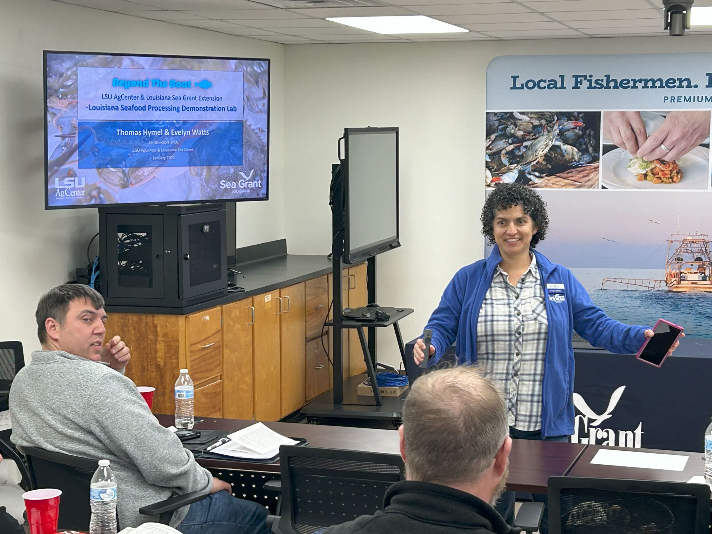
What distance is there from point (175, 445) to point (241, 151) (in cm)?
293

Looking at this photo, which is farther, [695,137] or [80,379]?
[695,137]

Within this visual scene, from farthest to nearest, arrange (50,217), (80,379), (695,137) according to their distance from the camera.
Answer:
(695,137) → (50,217) → (80,379)

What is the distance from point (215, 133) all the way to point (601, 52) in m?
3.08

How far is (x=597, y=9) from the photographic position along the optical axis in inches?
205

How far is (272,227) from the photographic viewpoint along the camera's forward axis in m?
7.48

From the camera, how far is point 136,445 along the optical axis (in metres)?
2.91

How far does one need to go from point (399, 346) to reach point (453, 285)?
3420mm

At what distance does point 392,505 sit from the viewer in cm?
155

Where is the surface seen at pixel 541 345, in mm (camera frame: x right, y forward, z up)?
(684, 3485, -288)

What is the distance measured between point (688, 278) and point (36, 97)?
15.2 feet

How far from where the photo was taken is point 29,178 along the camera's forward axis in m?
4.74

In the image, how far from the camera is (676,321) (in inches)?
269

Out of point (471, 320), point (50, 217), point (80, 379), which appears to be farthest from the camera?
point (50, 217)

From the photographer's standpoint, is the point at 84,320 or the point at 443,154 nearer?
the point at 84,320

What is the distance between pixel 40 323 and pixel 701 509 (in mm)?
2103

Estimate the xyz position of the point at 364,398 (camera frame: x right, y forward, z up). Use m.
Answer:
(0.06, 6.37, -0.89)

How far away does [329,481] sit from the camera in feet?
8.95

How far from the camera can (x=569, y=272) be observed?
11.9 ft

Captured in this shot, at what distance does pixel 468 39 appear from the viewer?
6.96 metres

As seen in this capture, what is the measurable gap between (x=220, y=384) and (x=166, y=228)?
1.00 metres

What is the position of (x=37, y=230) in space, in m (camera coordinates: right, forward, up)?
(-1.63, 4.82, 0.19)

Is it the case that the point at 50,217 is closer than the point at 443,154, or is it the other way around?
the point at 50,217
